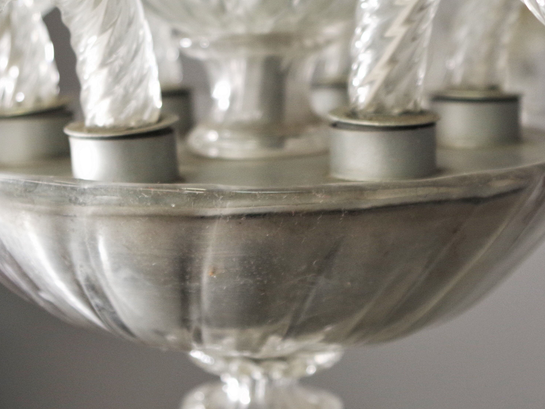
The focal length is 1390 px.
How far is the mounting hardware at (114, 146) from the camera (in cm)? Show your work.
Endpoints: (70, 151), (177, 148)
True span ~ 3.9 cm
Span in pixels = sqrt((177 - 70)**2 + (151 - 148)**2) = 107 px
Distance = focal length * true span / span in pixels = 1390 * 3.9 / 107 = 50.7 cm
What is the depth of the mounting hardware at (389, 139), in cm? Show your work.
Endpoints: (329, 144), (436, 144)
True span ~ 3.9 cm
Span in pixels = 436 - 329 = 107 px
Distance = focal length * true span / span in pixels = 1390 * 3.9 / 107 = 50.7 cm
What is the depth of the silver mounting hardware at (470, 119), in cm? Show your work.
Endpoints: (432, 110), (520, 110)
True span ~ 3.8 cm
Span in pixels = 520 - 432 = 88 px
Distance = focal length * true span / span in pixels = 1390 * 3.8 / 88 = 60.0 cm
